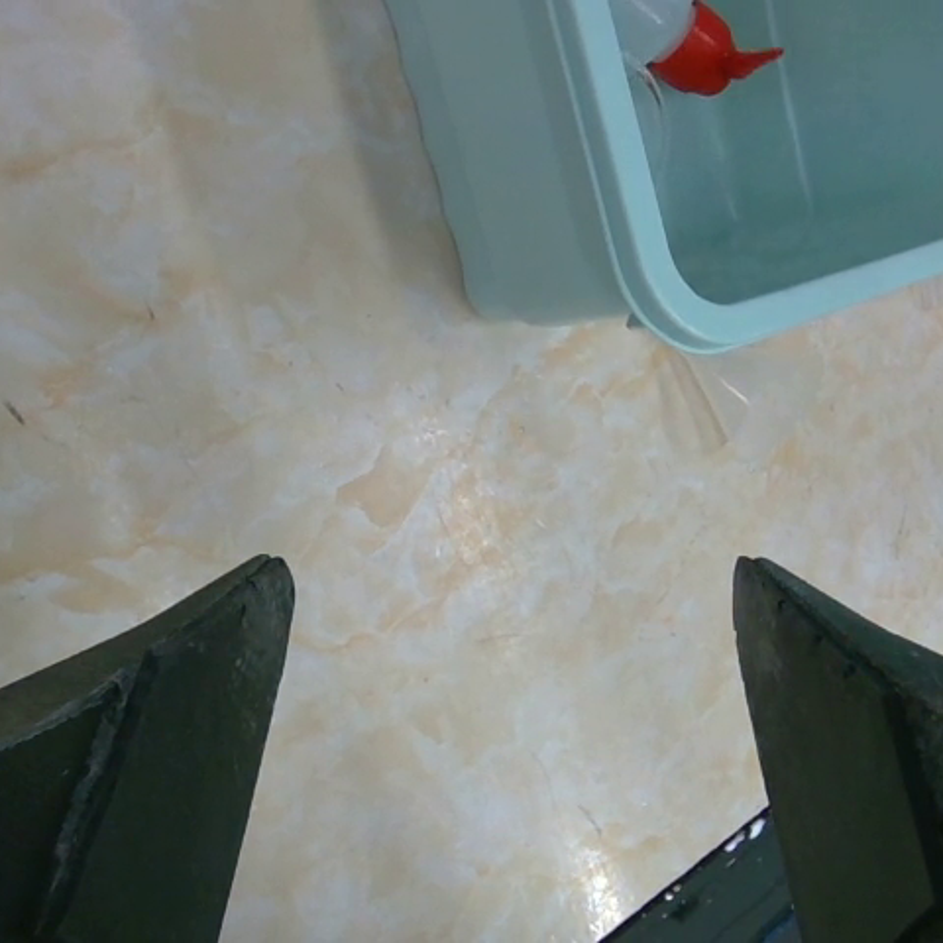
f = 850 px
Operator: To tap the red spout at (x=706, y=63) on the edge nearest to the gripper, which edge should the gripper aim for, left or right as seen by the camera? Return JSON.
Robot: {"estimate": "left"}
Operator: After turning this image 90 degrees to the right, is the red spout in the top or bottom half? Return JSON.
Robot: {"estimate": "bottom"}
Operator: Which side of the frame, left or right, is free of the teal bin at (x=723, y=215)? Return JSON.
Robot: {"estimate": "left"}
